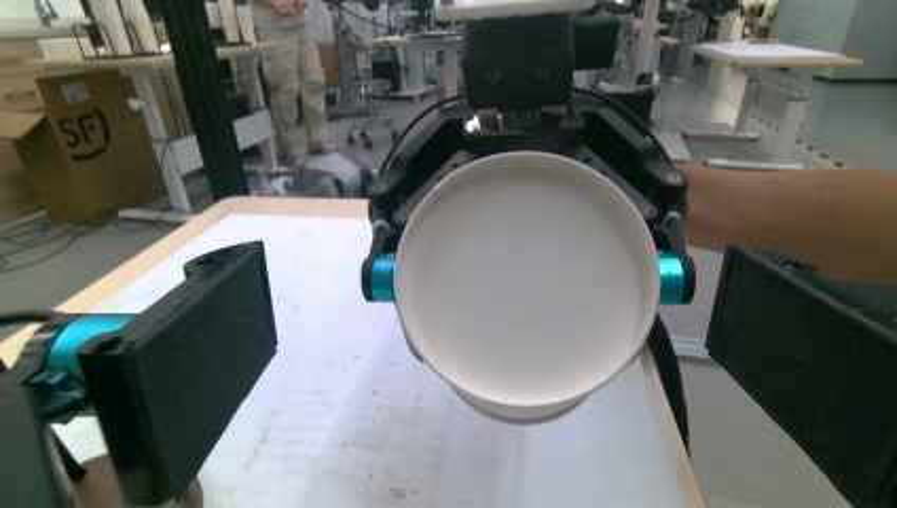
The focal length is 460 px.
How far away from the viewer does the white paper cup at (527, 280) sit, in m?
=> 0.124 metres
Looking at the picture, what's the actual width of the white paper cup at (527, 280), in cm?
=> 6.8 centimetres
